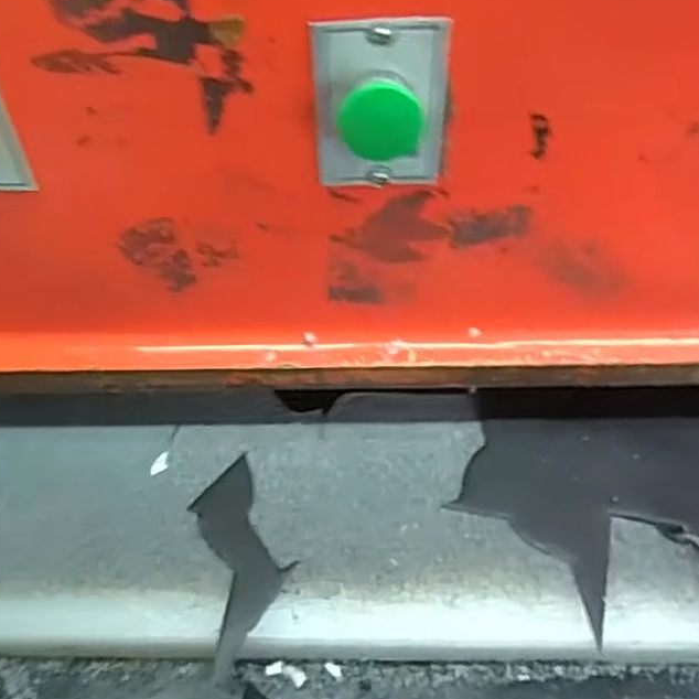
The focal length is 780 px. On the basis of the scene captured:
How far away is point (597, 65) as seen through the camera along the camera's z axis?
363 millimetres

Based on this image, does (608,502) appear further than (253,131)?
Yes

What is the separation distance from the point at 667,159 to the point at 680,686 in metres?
0.308

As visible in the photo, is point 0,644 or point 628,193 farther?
point 0,644

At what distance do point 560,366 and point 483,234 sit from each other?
0.111 meters

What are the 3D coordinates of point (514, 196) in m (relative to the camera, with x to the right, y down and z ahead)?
(0.089, -0.083, 0.420)

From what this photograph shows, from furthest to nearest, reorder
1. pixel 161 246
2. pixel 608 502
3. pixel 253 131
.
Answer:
pixel 608 502, pixel 161 246, pixel 253 131

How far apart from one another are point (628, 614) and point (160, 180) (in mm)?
366

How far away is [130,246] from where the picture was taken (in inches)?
17.43

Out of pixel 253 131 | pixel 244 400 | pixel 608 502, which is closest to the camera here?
pixel 253 131

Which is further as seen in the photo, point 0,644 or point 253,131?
point 0,644

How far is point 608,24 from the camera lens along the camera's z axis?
348 millimetres

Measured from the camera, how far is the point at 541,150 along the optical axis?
397mm

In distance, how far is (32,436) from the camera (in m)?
0.543

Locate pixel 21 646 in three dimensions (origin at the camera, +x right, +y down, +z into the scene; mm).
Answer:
(-195, 177, 463)

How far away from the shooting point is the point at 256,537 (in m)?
0.493

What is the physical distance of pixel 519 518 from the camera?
498 mm

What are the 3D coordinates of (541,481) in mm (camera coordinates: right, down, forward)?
(128, 88, 516)

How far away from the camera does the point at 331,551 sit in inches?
19.13

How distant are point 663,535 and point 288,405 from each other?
262 mm

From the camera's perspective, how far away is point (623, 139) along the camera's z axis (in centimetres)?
39.5

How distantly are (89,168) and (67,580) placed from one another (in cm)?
25.2

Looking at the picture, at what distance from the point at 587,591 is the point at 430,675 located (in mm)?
108
